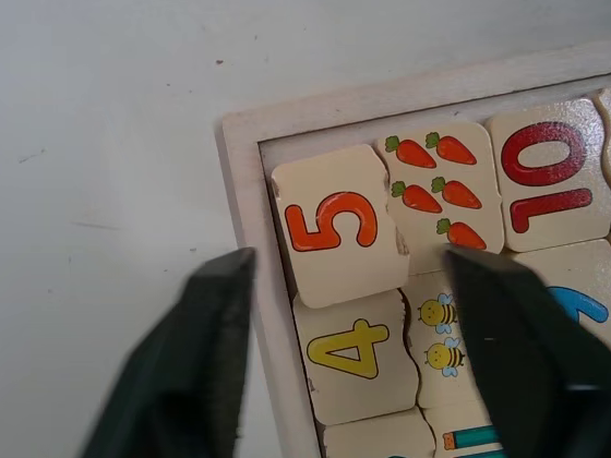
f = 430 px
[request] What's the z-distance of the board at (247, 238) from the camera in inches? Tell me briefly.
[reply] Approximately 4.4 in.
[request] Report the depth value at the surface at (402, 68). Measure in inches. Tell me briefly.
[reply] About 4.2 in.
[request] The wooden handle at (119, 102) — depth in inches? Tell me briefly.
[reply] No wooden handle in view, so I can't say.
[request] Tell me if the surface at (227, 5) is beyond 3 in from the camera. Reply YES or NO.
[reply] YES
